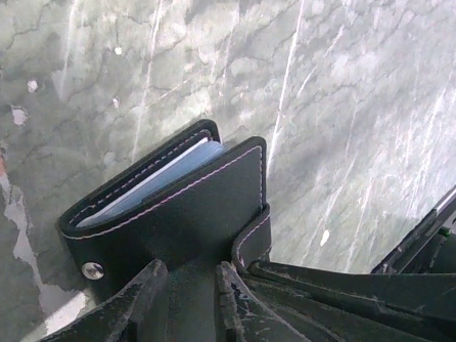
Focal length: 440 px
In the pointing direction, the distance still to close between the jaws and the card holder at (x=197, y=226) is 1.5 cm.
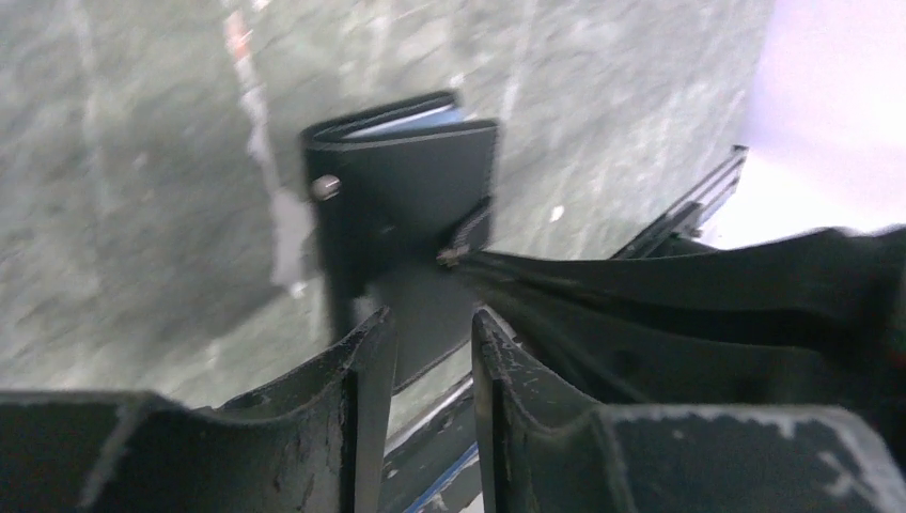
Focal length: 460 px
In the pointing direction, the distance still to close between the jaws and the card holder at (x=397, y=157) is 4.4 cm.
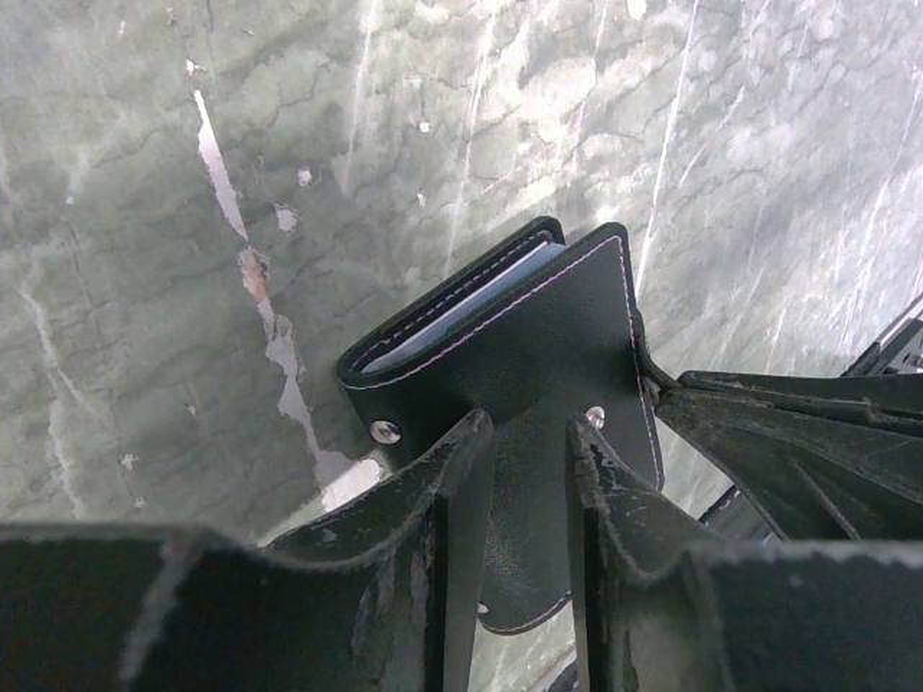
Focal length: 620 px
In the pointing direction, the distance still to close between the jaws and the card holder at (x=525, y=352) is 1.5 cm.
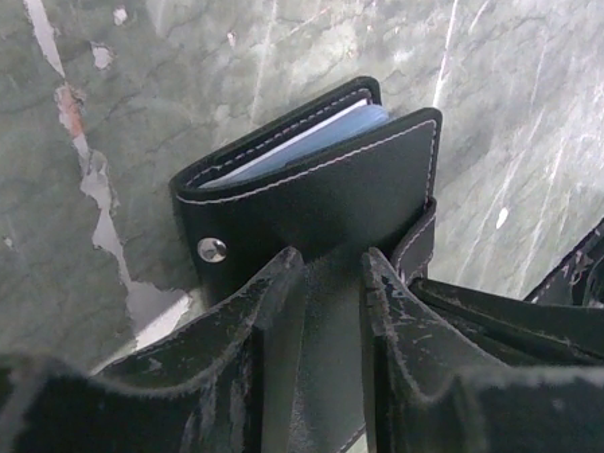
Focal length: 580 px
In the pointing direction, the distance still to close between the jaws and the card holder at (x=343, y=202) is 1.4 cm.
